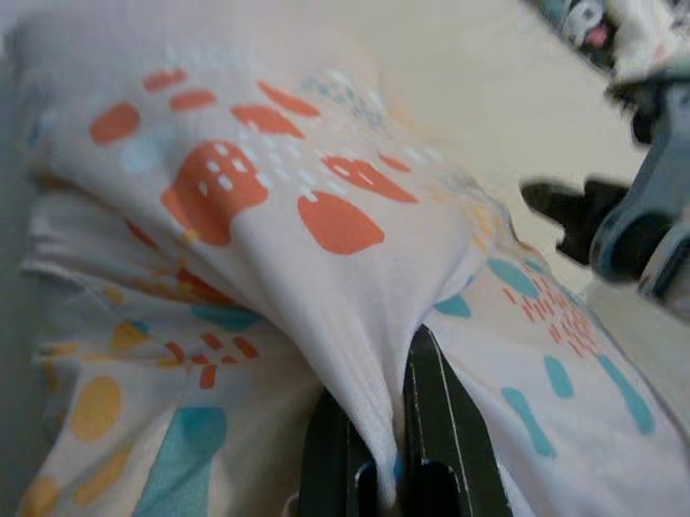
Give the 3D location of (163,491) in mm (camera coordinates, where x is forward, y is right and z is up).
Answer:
(90, -38, -49)

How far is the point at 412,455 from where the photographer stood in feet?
0.224

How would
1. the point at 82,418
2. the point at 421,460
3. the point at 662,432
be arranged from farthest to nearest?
the point at 662,432 > the point at 82,418 > the point at 421,460

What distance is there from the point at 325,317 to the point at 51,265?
0.125 metres

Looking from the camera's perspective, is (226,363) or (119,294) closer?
(226,363)

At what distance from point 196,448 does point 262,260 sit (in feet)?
0.148

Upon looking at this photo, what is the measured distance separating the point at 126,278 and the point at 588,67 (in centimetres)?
95.4

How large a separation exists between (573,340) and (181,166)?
144 millimetres

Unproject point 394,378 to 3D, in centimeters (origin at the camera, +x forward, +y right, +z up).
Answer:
(7.8, 0.8, -2.2)

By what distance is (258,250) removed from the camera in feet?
0.296

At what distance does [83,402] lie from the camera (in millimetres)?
118

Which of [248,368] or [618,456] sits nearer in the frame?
[248,368]

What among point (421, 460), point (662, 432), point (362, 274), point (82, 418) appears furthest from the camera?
point (662, 432)

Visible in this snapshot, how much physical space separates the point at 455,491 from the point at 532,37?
37.67 inches

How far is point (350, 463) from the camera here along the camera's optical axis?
6.7cm

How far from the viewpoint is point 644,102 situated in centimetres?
20.3

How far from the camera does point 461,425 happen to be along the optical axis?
7.2 centimetres

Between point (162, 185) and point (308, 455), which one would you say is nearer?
point (308, 455)

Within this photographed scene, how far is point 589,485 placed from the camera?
0.360 ft

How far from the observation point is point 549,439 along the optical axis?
0.109m

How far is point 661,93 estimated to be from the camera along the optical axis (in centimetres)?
19.5

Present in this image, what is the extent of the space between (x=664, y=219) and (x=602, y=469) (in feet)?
0.509

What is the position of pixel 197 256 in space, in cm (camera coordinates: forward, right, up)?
(10.5, -3.6, 0.0)
